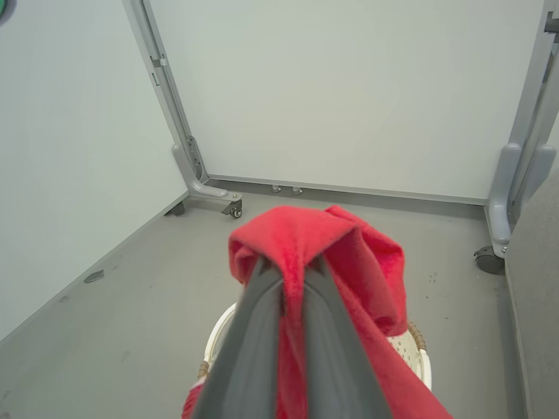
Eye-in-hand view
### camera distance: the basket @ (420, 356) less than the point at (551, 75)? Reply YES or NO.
YES

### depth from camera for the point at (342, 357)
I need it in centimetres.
Close to 5.8 cm.

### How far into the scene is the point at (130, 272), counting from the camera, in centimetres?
The depth is 84.9 cm.

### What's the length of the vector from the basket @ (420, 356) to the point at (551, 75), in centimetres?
About 62.1 cm apart.

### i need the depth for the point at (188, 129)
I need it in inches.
Somewhere near 40.5 in.

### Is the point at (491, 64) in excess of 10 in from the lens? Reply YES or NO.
YES

